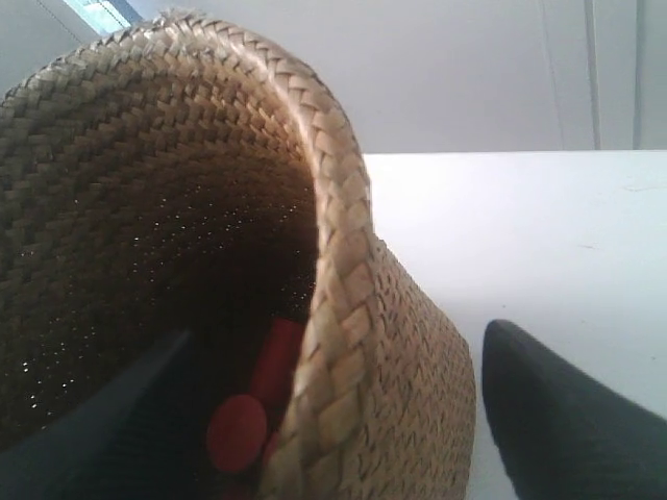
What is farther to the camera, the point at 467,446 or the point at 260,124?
the point at 467,446

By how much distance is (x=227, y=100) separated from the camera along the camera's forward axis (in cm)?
21.2

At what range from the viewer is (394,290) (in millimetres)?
181

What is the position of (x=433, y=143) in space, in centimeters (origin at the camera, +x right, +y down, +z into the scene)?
(9.2, -7.9, 47.1)

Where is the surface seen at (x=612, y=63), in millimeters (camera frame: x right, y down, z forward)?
(198, -118, 367)

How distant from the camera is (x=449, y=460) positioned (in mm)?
227

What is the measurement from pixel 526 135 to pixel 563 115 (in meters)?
0.031

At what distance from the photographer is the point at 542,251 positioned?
0.337m

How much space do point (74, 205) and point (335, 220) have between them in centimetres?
21.8

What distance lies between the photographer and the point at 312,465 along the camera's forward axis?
8.9 centimetres

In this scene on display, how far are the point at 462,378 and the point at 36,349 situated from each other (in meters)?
0.234

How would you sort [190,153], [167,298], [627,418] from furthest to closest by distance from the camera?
[167,298], [190,153], [627,418]

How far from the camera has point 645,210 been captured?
0.323 meters

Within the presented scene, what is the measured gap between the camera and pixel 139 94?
23.4cm

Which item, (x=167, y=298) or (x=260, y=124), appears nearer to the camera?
(x=260, y=124)

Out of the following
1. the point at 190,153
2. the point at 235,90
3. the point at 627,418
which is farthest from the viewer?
the point at 190,153

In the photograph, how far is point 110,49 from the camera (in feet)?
0.720

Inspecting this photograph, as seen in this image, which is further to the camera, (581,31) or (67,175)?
(581,31)

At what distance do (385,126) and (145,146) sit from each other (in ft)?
0.959

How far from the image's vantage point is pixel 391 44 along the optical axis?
1.504 feet

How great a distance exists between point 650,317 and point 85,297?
0.326 metres

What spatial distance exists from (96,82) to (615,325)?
302mm

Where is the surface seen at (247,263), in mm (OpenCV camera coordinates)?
(-58, 23, 352)
